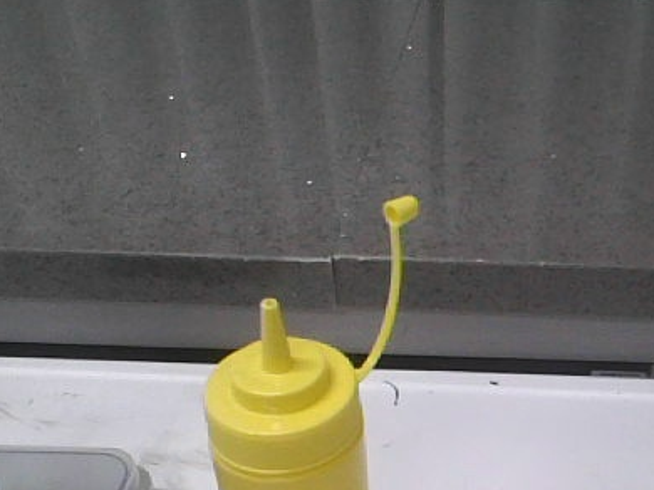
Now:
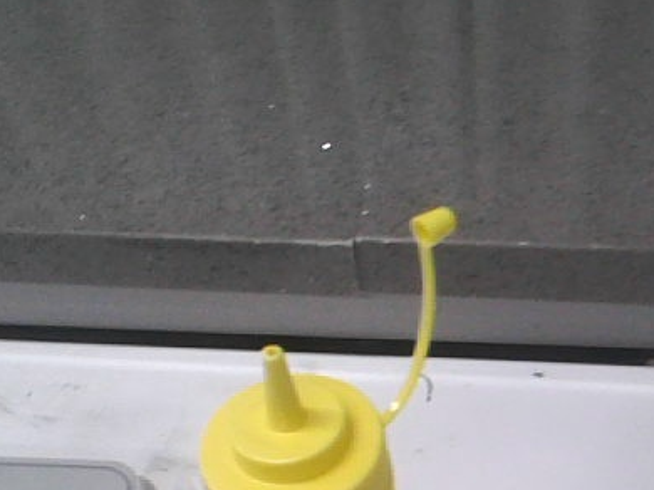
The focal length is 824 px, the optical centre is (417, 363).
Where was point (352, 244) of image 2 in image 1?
[331, 261]
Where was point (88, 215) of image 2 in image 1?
[94, 236]
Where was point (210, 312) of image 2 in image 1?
[201, 326]
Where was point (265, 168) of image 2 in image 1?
[254, 199]
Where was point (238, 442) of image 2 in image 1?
[235, 381]
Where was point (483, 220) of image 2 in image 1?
[446, 242]
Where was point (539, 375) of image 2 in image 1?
[494, 383]
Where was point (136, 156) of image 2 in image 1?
[138, 189]
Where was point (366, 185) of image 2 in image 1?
[344, 213]
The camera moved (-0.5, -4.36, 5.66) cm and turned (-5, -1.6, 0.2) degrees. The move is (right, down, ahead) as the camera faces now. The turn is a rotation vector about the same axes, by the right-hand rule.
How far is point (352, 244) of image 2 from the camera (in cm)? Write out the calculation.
In image 1: (331, 261)
Lens distortion: small
With the camera's turn undone = (331, 261) rotated by (5, 1.6, -0.2) degrees = (353, 188)
Shift in y = 188 - 244 = -56 px
Pixels from centre = 188 - 363 = -175 px
Depth = (focal length * move down - pixels from centre * move ahead) / shift = (824 * (-4.36) - (-175) * 5.66) / (-56) = (-3592.64 - (-990.5)) / (-56) = -2602.14 / (-56) = 46.5 cm
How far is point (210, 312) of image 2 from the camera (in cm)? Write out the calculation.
In image 1: (201, 326)
Lens distortion: small
With the camera's turn undone = (201, 326) rotated by (5, 1.6, -0.2) degrees = (224, 255)
Shift in y = 255 - 312 = -57 px
Pixels from centre = 255 - 363 = -108 px
Depth = (focal length * move down - pixels from centre * move ahead) / shift = (824 * (-4.36) - (-108) * 5.66) / (-57) = (-3592.64 - (-611.28)) / (-57) = -2981.36 / (-57) = 52.3 cm
